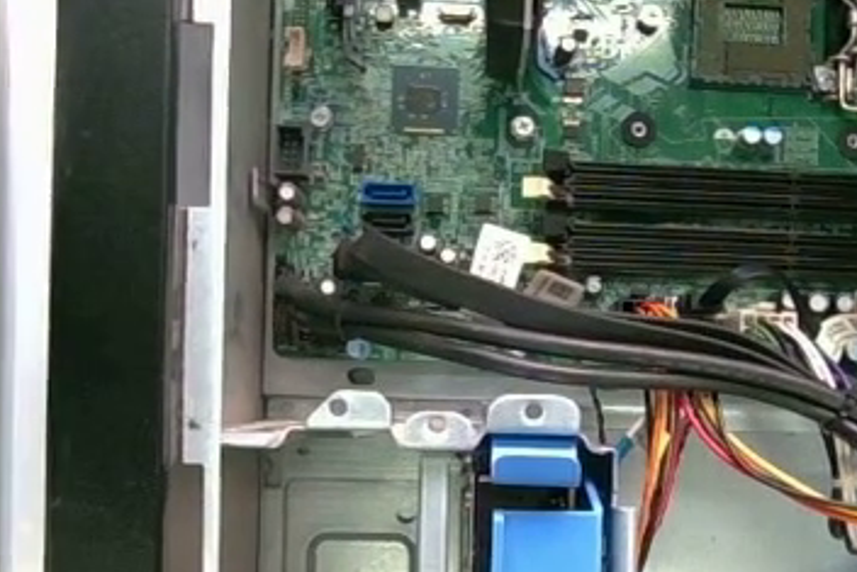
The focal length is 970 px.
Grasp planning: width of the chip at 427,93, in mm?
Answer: Best guess: 22 millimeters.
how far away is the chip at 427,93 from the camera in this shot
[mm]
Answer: Its depth is about 319 millimeters.
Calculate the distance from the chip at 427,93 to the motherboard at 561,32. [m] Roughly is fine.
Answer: Around 0.05 meters, point to point.
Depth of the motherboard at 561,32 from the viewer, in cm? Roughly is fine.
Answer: It's about 32 centimeters away.
